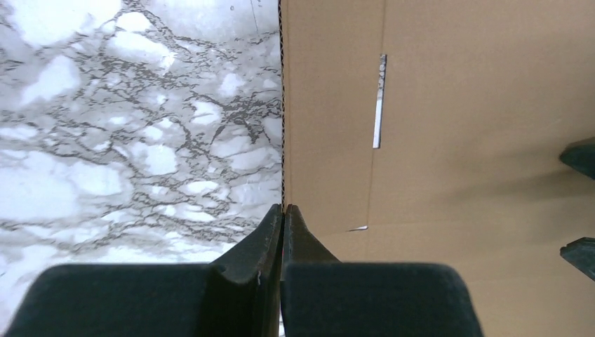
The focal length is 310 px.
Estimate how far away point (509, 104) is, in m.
0.200
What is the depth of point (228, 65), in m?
0.180
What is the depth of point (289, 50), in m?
0.176
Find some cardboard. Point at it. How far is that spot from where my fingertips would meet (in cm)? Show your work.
Where the fingertips would meet: pixel (285, 210), depth: about 14.9 cm
Cardboard: pixel (465, 196), depth: about 22.5 cm
Forward = object depth - fingertip depth = 22.5 - 14.9 = 7.6 cm
Right of the fingertips: about 13.0 cm
Down from the fingertips: about 0.0 cm
Distance = sqrt(forward^2 + right^2 + down^2) = sqrt(7.6^2 + 13.0^2 + 0.0^2) = 15.1 cm
